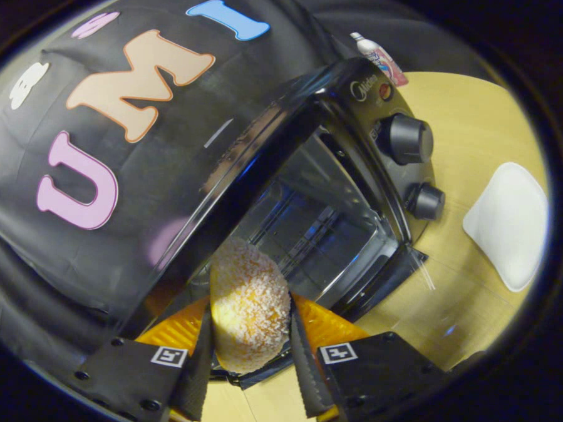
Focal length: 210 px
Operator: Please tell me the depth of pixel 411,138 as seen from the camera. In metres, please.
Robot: 0.092
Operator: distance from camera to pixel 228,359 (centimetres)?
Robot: 8.6
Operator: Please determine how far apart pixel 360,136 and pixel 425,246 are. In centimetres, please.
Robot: 16.6
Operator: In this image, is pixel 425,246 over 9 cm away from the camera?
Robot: yes
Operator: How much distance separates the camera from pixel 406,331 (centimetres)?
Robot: 13.3
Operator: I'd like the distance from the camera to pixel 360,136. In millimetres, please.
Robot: 94
